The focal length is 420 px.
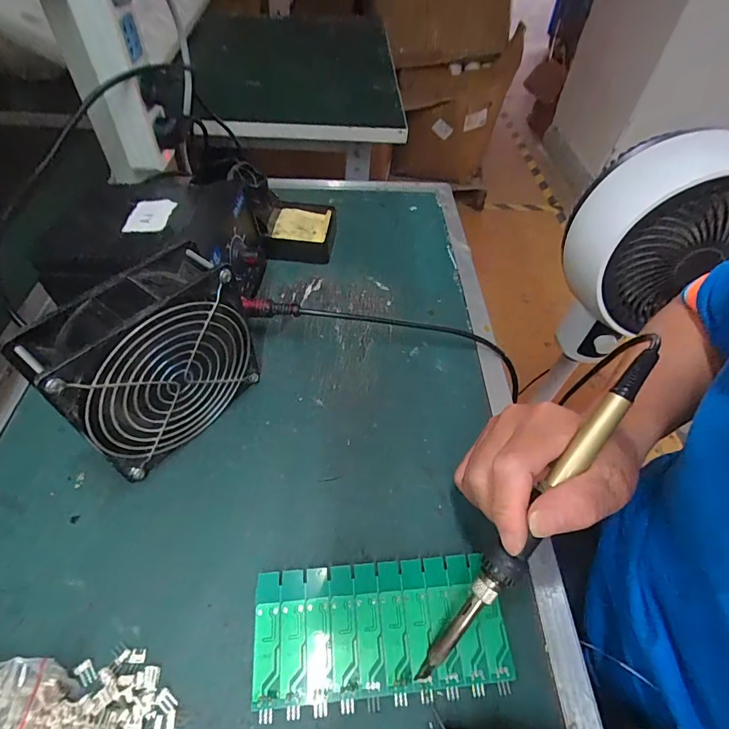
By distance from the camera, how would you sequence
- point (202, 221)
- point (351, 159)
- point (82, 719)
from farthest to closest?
1. point (351, 159)
2. point (202, 221)
3. point (82, 719)

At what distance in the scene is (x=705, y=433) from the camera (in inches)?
10.25

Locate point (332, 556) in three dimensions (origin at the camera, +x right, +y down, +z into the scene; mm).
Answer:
(-20, 122, 267)

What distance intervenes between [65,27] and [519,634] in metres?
0.58

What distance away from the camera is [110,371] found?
0.22m

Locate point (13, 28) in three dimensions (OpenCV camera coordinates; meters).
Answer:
(-0.459, -0.439, 0.550)

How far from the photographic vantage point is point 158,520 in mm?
272

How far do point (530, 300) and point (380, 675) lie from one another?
58.35 inches

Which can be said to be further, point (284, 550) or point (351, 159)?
point (351, 159)

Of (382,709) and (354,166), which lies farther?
(354,166)

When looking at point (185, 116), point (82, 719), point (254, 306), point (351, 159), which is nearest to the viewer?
point (82, 719)

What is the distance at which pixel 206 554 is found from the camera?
0.26 m

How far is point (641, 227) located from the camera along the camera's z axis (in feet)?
1.57

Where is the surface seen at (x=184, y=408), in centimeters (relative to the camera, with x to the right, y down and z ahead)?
(-12.1, 3.0, 28.3)

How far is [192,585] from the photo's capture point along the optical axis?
0.829ft

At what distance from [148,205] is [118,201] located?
0.04 m

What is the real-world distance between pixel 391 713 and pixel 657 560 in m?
0.20

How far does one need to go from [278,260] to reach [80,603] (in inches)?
12.67

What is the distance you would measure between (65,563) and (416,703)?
0.22 meters

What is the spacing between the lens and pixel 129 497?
0.921 ft

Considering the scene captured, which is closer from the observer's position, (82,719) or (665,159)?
(82,719)

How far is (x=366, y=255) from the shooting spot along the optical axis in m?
0.44

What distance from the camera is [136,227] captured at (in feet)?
1.05
